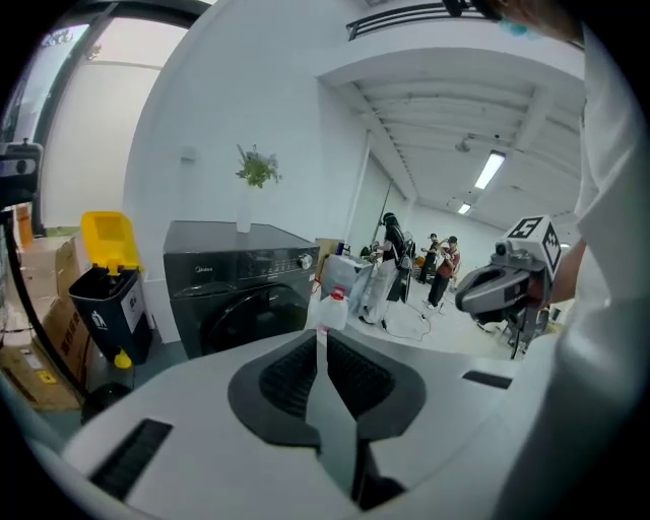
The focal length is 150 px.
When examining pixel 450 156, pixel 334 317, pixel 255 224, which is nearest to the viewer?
pixel 255 224

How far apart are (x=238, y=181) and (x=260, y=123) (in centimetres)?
48.3

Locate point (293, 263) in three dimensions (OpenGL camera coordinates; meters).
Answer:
(-0.128, -0.022, -0.587)

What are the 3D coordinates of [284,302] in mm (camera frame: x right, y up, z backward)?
(-170, -185, -611)

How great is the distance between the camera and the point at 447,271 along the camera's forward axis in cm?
274.3

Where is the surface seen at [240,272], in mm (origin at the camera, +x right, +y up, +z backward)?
(-262, -46, -432)

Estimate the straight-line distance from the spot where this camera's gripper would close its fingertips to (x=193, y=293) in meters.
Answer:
0.445

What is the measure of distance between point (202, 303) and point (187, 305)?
4.5 centimetres

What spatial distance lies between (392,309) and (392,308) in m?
0.044

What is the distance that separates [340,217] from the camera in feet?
6.731

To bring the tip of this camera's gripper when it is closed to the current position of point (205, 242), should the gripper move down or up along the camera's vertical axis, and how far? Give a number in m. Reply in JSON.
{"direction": "up", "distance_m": 0.102}

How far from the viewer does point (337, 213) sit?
1.960m

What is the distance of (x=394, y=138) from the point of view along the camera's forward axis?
2147 millimetres

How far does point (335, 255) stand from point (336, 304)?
936mm

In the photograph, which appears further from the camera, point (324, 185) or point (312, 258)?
point (324, 185)

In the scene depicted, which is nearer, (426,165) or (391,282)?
(391,282)

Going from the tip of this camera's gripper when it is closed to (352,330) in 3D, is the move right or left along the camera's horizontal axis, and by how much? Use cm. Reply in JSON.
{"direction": "right", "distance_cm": 32.4}

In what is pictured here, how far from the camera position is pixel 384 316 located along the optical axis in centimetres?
225.3

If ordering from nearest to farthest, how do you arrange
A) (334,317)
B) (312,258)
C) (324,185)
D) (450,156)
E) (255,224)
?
1. (312,258)
2. (255,224)
3. (334,317)
4. (324,185)
5. (450,156)

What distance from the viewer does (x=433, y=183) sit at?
3332mm

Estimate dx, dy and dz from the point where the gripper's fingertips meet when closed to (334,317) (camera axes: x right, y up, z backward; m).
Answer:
(0.062, -0.421, -1.060)

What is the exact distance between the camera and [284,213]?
4.376ft

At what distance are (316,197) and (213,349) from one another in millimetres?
1529

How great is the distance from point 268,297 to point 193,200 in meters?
0.833

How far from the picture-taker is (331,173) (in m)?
1.620

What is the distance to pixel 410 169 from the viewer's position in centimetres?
310.6
